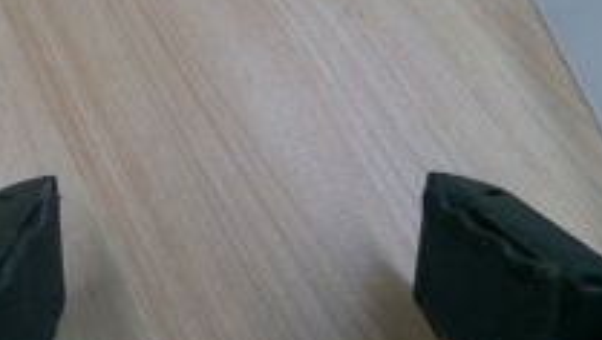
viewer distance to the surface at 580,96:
5.6 inches
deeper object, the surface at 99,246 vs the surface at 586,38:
the surface at 586,38
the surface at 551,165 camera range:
5.1 inches
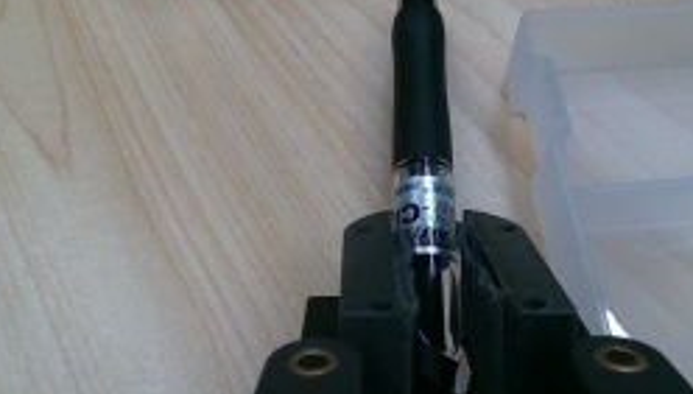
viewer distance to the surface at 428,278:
3.5 inches
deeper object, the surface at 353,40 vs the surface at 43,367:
the surface at 353,40
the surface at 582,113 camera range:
5.4 inches
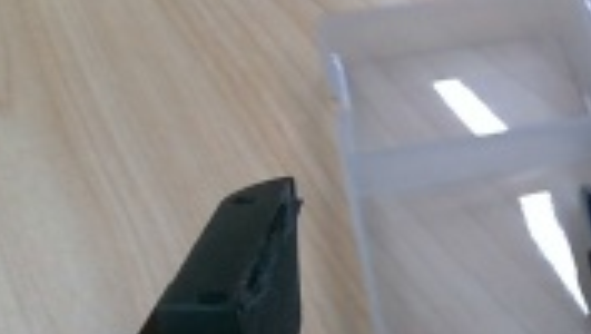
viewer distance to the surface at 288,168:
7.4 inches
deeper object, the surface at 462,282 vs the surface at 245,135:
the surface at 245,135
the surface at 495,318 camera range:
6.5 inches
